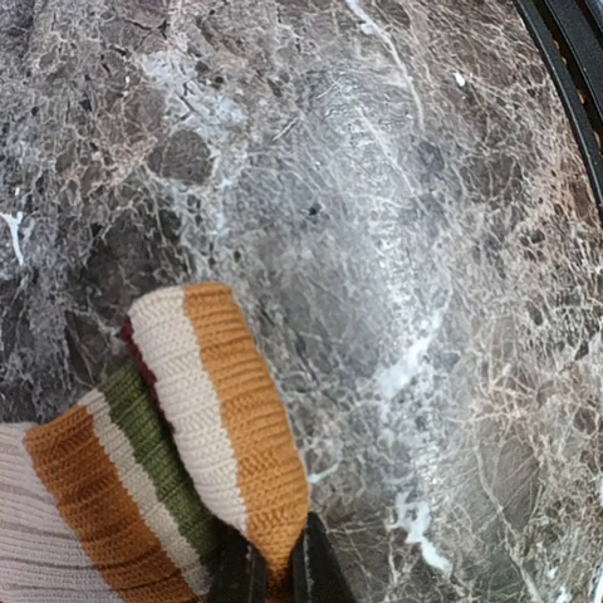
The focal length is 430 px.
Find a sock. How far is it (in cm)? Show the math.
Pixel: (192, 427)
Opposite edges: (178, 449), (284, 405)
Span in the image = √((284 − 178)² + (449 − 405)²) = 115 px
Physical span ≈ 2.4 cm
Distance from the camera = focal length × physical span / span in the image = 430 × 2.4 / 115 = 9.0 cm
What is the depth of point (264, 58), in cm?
11.1
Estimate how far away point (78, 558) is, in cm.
10.1
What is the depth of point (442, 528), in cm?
10.1
